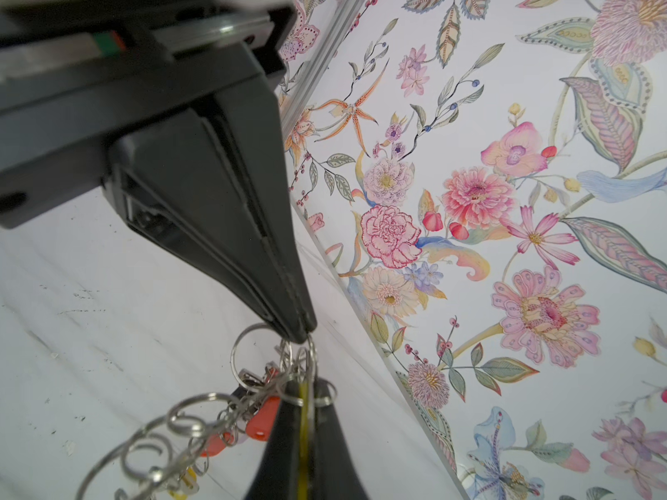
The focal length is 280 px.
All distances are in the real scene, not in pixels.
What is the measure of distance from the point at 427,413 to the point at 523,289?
0.317 metres

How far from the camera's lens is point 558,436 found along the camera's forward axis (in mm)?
525

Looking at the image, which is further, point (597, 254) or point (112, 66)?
point (597, 254)

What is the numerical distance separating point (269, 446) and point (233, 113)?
7.8 centimetres

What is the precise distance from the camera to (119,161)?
0.185 ft

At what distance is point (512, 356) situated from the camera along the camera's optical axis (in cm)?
55.6

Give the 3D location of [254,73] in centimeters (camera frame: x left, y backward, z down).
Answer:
(2.2, -7.3, -4.6)

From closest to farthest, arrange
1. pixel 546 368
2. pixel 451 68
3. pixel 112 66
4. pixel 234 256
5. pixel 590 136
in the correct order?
pixel 112 66 < pixel 234 256 < pixel 590 136 < pixel 546 368 < pixel 451 68

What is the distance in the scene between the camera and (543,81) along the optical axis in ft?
1.611

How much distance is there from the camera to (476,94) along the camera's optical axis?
0.549 meters

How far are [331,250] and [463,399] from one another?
42.3 cm

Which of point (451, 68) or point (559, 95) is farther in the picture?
point (451, 68)

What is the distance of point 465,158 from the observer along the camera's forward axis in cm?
57.2

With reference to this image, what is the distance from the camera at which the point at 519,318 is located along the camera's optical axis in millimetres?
544

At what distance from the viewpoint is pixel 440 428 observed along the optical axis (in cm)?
63.6

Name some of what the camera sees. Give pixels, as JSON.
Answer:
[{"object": "keys", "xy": [261, 416]}]

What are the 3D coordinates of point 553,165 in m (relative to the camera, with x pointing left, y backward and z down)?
(-0.355, -0.495, -0.131)

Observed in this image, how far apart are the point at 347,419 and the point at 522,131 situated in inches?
21.84
